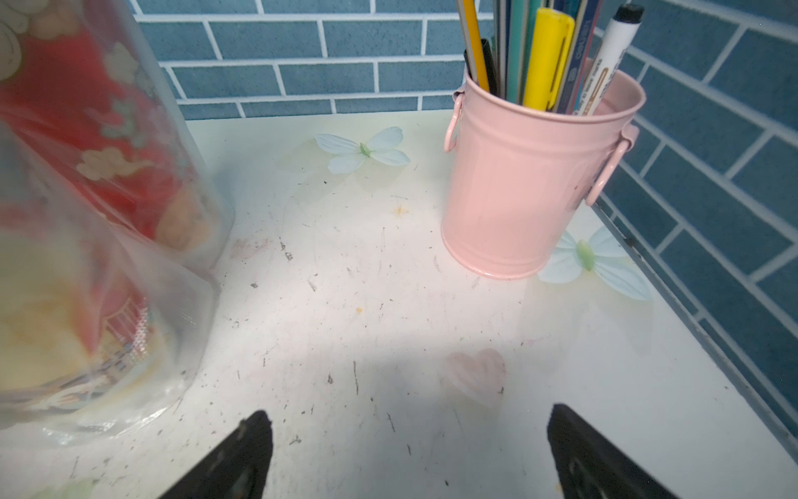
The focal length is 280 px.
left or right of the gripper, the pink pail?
Right
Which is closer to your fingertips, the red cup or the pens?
The pens
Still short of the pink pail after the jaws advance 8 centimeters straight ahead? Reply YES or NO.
YES
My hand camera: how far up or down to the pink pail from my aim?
5.1 centimeters up
